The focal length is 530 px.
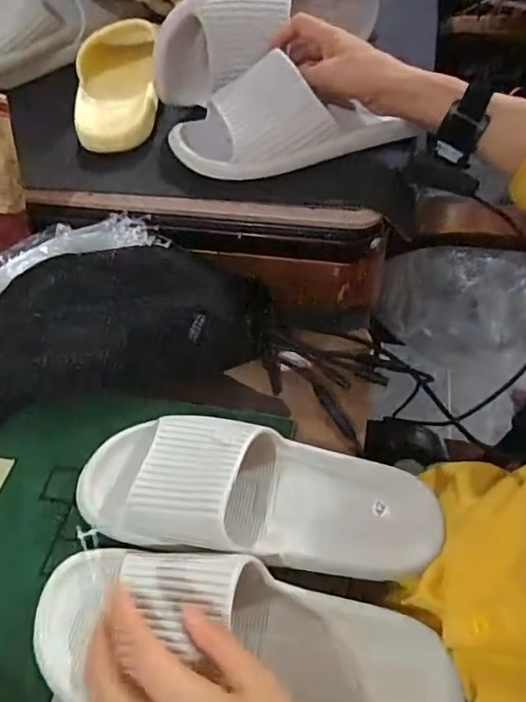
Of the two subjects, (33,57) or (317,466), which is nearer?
(317,466)

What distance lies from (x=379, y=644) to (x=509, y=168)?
1.293ft

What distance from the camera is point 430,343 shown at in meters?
0.773

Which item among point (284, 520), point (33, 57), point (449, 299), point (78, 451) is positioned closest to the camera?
point (284, 520)

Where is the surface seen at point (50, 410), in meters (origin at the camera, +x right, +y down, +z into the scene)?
(-0.197, 0.055, 0.489)

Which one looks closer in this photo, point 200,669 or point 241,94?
point 200,669

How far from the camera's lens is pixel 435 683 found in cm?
32.7

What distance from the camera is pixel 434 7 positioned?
3.629ft

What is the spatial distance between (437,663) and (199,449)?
0.212 metres

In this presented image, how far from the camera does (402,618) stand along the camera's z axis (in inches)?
14.10

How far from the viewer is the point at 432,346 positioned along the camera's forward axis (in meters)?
0.773

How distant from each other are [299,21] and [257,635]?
528mm

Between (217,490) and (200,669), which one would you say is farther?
(217,490)

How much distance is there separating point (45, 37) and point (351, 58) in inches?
15.70

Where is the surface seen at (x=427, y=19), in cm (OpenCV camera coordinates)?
(35.1, -70.9, 113.2)

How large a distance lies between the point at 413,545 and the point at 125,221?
15.27 inches

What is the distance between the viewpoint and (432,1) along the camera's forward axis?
1095 mm

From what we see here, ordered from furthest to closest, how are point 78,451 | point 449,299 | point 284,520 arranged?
point 449,299 → point 78,451 → point 284,520

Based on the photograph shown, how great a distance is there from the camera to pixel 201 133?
0.548 meters

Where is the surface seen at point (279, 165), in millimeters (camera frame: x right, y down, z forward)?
(16, -178, 508)

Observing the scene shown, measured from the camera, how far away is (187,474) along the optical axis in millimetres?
398

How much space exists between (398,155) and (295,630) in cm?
44.3

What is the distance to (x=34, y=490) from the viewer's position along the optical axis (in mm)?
449
